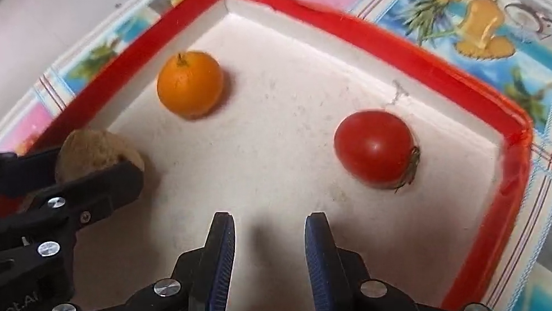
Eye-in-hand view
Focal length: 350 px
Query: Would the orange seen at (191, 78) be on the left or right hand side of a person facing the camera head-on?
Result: Right
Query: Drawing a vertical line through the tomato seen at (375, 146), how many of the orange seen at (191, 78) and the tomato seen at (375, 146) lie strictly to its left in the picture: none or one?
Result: One
